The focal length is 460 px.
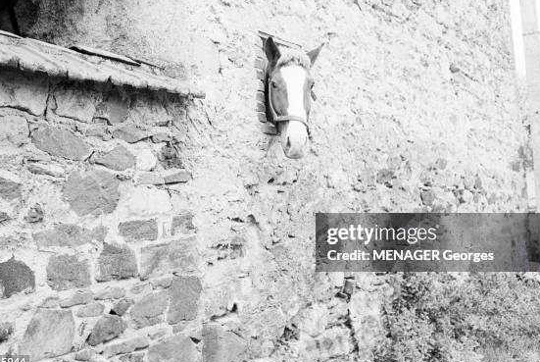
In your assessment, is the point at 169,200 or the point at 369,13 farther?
the point at 369,13

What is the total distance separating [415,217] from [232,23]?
2.87m

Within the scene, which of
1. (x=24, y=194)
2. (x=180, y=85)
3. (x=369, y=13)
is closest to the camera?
(x=24, y=194)

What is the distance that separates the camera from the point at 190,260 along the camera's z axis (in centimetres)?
273

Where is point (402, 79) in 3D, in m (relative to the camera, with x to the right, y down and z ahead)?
(1.39, -1.06, 4.81)

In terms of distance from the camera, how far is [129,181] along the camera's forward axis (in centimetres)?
248

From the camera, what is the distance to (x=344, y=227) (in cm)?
391

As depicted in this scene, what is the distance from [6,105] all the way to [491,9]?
6.82m

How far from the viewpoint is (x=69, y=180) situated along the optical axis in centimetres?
223

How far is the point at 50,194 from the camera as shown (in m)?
2.16

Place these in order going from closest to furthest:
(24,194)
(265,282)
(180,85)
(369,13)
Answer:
1. (24,194)
2. (180,85)
3. (265,282)
4. (369,13)

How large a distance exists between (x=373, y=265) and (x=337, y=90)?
161 centimetres

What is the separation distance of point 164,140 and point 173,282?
83 cm

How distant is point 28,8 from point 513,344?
5.38 meters

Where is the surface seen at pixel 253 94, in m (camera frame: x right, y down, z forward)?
(-0.12, -0.60, 3.14)

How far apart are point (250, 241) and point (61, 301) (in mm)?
1255

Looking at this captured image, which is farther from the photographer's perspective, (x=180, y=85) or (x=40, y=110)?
(x=180, y=85)

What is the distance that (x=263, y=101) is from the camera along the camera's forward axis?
10.5 feet

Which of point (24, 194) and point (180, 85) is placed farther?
point (180, 85)

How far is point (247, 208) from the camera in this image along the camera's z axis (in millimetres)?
3049

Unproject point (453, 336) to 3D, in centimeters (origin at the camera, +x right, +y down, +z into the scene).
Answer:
(179, 151, 450)

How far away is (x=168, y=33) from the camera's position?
286 centimetres

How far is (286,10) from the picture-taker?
349cm
